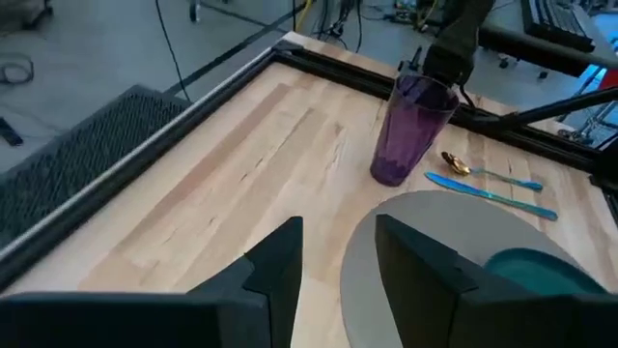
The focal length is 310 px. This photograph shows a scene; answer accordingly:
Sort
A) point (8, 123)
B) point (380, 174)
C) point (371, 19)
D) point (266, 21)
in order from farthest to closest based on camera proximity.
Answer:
1. point (371, 19)
2. point (266, 21)
3. point (8, 123)
4. point (380, 174)

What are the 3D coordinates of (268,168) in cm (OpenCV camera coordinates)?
(-6.8, -1.3, 49.5)

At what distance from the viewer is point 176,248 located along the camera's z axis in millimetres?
377

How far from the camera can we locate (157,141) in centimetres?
47.4

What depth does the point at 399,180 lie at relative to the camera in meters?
0.49

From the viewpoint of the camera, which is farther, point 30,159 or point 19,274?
point 30,159

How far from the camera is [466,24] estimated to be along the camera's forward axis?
0.56 metres

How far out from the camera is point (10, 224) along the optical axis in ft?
1.91

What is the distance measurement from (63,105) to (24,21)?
1024 mm

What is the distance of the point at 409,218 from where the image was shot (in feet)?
1.54

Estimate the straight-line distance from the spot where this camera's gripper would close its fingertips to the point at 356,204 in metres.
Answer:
0.37

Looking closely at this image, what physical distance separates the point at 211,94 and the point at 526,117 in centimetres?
61.7

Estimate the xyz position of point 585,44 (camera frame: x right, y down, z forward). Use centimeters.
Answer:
(67.0, -32.2, 75.7)

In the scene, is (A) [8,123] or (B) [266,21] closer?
(A) [8,123]

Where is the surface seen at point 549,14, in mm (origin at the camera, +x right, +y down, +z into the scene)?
(644, -437, 835)

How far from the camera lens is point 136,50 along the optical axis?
2210 mm

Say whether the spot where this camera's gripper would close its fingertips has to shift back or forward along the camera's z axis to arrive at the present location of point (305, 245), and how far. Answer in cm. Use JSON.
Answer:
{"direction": "forward", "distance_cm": 30.1}

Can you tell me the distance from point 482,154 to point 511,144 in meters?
0.10

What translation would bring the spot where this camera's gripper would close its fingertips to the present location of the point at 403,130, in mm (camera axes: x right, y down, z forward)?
(111, -80, 305)

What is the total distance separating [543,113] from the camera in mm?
602

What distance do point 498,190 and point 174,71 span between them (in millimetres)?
2146

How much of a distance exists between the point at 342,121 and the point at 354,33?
2816 mm

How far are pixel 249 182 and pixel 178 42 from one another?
237.8cm

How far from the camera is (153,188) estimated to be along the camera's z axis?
43.2 centimetres

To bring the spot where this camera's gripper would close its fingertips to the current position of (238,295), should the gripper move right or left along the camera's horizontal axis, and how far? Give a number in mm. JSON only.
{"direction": "left", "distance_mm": 24}

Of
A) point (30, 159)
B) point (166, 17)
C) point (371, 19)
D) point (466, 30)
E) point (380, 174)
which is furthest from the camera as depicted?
point (371, 19)

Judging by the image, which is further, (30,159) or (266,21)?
(266,21)
